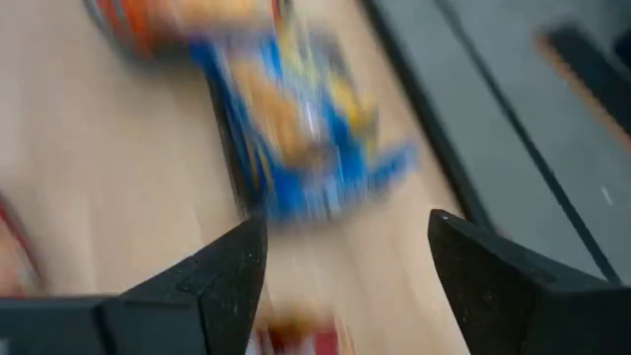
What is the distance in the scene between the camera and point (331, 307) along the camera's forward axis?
29.8 centimetres

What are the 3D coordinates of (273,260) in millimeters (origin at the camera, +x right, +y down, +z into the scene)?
(-40, 78, 301)

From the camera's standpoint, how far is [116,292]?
0.861 feet

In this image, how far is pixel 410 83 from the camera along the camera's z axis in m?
0.419

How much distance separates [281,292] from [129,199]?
16.3 cm

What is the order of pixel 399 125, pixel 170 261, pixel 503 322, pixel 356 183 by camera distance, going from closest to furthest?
pixel 503 322
pixel 356 183
pixel 170 261
pixel 399 125

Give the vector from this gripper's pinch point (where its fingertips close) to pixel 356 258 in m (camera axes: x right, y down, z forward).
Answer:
(0.030, 0.063, 0.211)

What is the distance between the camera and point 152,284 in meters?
0.061

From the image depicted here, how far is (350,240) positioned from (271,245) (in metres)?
0.080

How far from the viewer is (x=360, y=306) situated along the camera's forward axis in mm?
305

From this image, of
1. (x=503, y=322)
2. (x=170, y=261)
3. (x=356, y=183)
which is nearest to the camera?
(x=503, y=322)

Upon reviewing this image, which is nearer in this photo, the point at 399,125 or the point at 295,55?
the point at 295,55

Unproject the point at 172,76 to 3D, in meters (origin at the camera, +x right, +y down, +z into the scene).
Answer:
(-0.157, -0.111, 0.344)

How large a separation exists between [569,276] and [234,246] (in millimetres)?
75

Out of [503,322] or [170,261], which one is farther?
[170,261]

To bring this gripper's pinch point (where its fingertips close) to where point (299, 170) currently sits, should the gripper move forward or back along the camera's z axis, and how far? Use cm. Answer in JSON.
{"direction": "forward", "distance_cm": 10.9}

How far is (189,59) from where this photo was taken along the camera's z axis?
356mm

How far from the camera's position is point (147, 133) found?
1.035 feet

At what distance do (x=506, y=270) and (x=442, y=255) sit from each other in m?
0.026

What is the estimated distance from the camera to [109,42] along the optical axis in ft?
1.116

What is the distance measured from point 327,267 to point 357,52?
0.912 ft

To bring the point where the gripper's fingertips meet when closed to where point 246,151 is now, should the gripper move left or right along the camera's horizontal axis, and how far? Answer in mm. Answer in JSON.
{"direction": "left", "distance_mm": 62}

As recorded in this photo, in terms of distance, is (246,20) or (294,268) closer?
(246,20)

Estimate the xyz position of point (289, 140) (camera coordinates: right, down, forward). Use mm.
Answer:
(-19, -26, 223)

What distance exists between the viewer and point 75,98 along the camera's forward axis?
1.019ft

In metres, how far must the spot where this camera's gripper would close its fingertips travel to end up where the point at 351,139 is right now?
0.133

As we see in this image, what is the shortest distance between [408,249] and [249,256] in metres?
0.283
